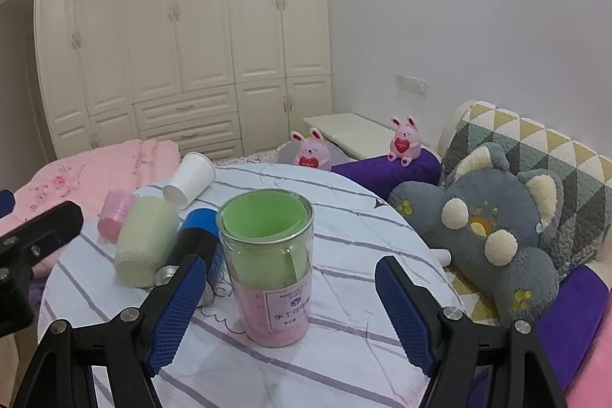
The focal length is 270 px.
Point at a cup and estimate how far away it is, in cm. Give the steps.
Position in the image: (194, 174)
Edges: (176, 168), (201, 192)
Size in pixels = sqrt((201 - 176)**2 + (192 - 168)**2) = 35 px
True size ~ 6.0 cm
Depth = focal length * true size / size in pixels = 270 * 6.0 / 35 = 46.3 cm
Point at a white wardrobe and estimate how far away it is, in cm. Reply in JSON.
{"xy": [182, 15], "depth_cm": 156.5}
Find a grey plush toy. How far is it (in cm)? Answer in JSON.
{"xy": [496, 220], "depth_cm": 55.8}
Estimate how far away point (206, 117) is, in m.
1.97
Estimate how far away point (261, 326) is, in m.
0.21
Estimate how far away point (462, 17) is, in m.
0.82
